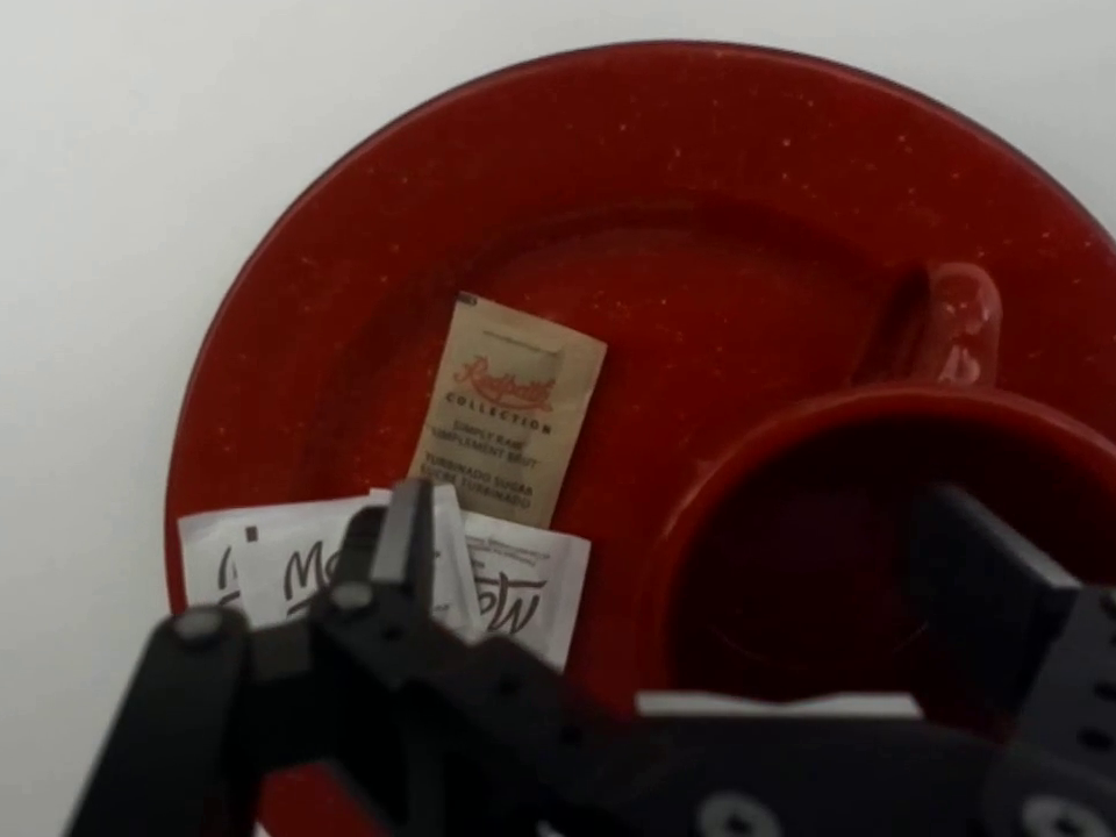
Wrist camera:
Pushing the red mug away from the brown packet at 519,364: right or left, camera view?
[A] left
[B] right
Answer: B
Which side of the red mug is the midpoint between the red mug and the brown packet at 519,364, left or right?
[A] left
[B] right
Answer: A
